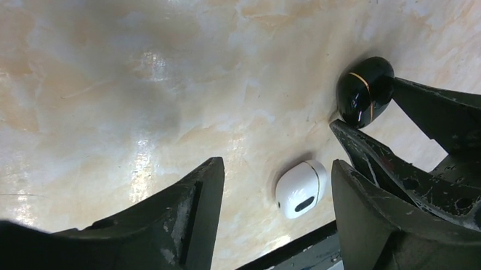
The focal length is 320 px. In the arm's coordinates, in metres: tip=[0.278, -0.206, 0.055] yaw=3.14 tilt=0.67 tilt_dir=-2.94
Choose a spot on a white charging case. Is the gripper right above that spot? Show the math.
White charging case: at (301, 184)
Where the gripper would land: (228, 120)
Gap right in the image ≈ 0.044 m
Gap up in the image ≈ -0.076 m
Image right, in the arm's axes = (cos(yaw), sin(yaw)) = (cos(3.14), sin(3.14)) = (-1.000, 0.002)
Image up, in the arm's axes = (-sin(yaw), cos(yaw)) = (-0.002, -1.000)
Move = gap right × image right + gap up × image up = 0.044 × (-1.000, 0.002) + (-0.076) × (-0.002, -1.000) = (-0.044, 0.076) m
New position = tip + move = (0.278, -0.206) + (-0.044, 0.076) = (0.234, -0.130) m
Distance to move = √((-0.044)² + 0.076²) = 0.088 m
Lined up (within 0.02 m)? 0.088 ≥ 0.02, so no
